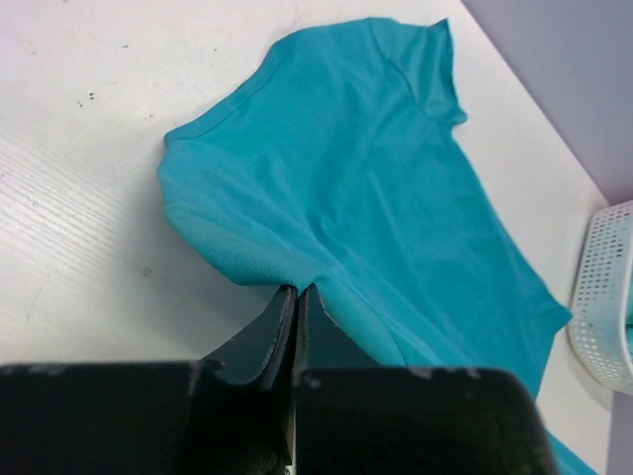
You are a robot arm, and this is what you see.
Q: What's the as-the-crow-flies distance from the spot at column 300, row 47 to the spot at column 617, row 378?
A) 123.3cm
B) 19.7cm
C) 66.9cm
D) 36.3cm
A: C)
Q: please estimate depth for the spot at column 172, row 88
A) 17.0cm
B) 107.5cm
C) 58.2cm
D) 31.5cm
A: D)
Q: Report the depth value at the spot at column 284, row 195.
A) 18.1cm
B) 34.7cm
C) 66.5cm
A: B)
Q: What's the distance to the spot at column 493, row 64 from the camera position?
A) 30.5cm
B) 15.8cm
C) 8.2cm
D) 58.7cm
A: D)
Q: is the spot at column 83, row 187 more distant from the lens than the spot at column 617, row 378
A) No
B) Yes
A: A)
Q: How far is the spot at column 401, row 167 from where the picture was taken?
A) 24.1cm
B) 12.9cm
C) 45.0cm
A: C)
